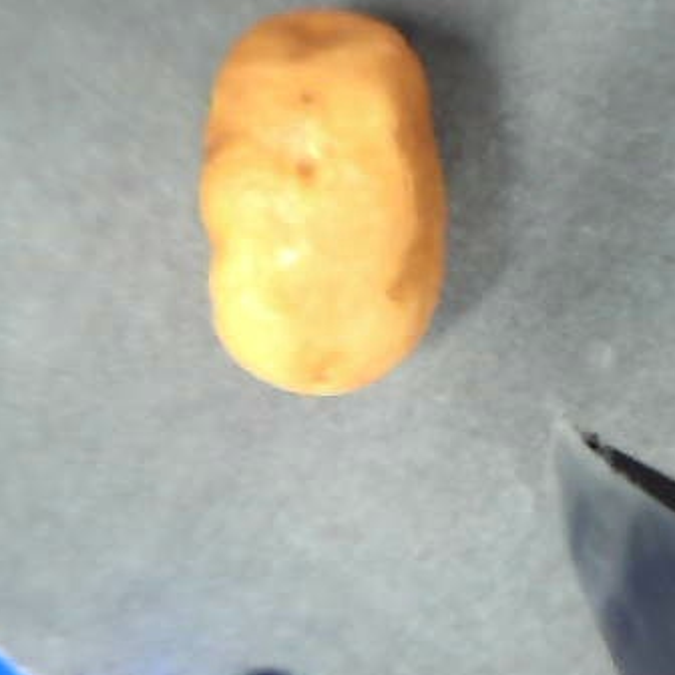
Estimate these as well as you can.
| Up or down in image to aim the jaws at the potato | up |
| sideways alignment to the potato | right 15 mm |
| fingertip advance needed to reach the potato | 75 mm |
